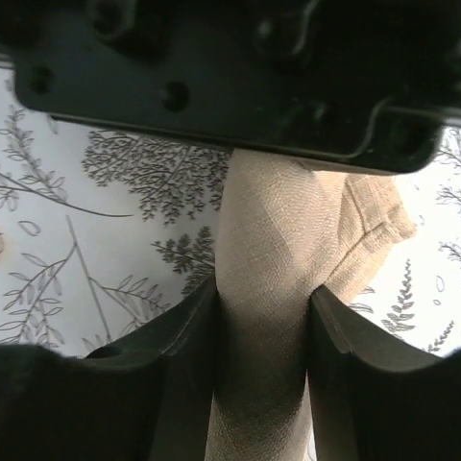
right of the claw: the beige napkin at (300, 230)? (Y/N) Y.
